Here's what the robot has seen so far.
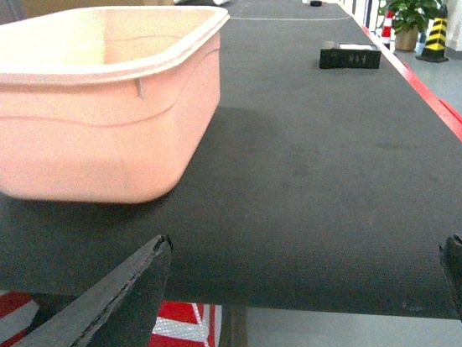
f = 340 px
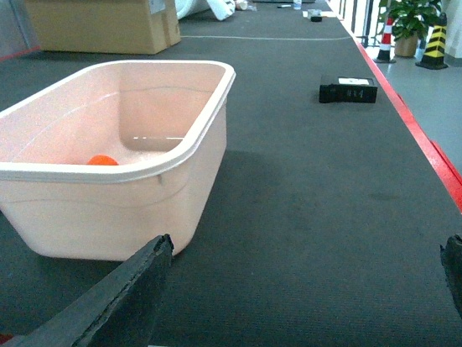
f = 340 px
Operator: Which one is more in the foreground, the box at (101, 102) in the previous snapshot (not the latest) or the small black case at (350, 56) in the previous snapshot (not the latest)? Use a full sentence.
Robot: Between the box at (101, 102) in the previous snapshot (not the latest) and the small black case at (350, 56) in the previous snapshot (not the latest), the one more in the foreground is the box.
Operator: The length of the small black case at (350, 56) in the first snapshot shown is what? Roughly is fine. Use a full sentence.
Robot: The object referred to as the small black case at (350, 56) in the first snapshot shown is roughly 14cm long.
